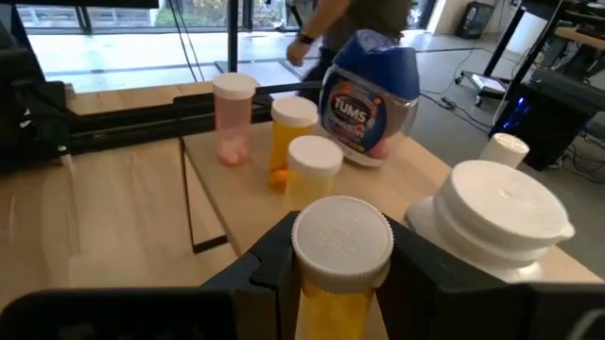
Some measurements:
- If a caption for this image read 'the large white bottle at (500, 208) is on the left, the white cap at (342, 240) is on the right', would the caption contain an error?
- yes
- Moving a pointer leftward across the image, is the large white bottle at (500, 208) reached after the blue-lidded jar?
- no
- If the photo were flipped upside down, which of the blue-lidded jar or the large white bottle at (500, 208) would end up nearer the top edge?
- the large white bottle
